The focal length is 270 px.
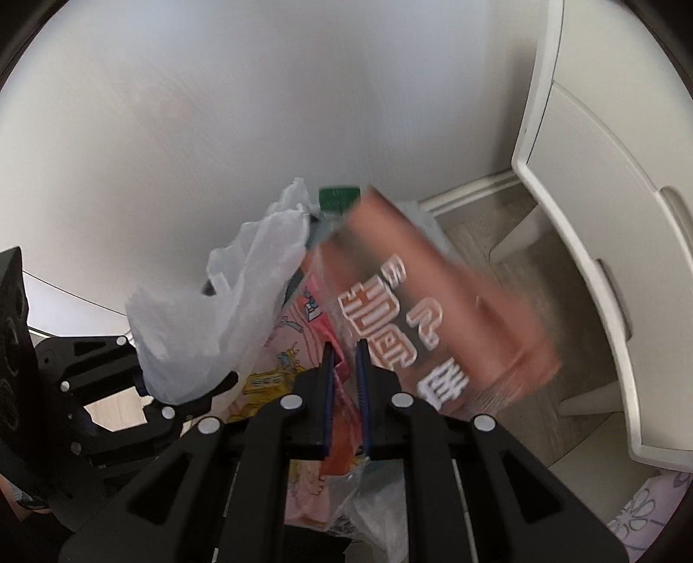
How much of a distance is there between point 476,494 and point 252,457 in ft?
0.180

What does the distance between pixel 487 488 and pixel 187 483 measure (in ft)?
0.218

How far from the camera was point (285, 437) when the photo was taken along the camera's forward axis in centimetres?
6.1

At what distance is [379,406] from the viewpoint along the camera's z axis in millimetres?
74

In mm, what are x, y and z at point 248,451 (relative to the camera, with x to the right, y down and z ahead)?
(-23, 38, 51)

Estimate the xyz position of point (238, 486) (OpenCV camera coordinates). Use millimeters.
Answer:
(-23, 41, 41)

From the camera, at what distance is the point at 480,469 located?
47mm

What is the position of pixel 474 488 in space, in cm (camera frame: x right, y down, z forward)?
(3.2, 5.0, 4.7)

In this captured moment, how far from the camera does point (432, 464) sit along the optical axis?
0.048 metres

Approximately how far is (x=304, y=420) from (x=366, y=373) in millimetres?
30

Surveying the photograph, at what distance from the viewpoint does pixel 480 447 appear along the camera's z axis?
0.051 m

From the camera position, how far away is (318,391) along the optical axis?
0.080 m

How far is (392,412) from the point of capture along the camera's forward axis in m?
0.069

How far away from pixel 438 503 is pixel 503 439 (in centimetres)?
2.9

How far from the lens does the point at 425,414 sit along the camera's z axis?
0.067 meters

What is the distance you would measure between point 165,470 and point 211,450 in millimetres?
14

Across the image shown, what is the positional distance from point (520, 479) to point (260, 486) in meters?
0.062

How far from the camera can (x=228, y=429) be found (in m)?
0.062
